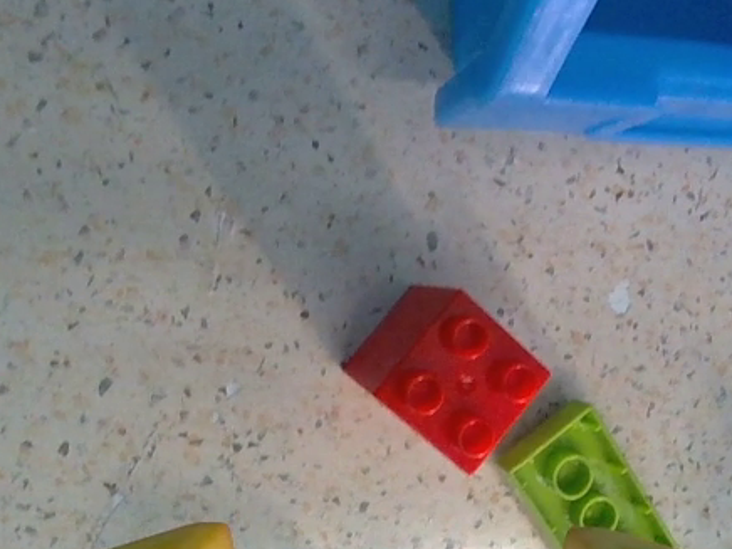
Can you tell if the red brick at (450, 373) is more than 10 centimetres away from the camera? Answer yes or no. yes
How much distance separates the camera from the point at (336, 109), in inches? 7.1
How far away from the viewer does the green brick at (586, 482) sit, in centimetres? 18.4
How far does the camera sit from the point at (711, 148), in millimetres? 205
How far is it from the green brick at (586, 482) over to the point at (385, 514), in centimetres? 5.9
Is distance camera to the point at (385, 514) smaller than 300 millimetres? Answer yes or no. yes
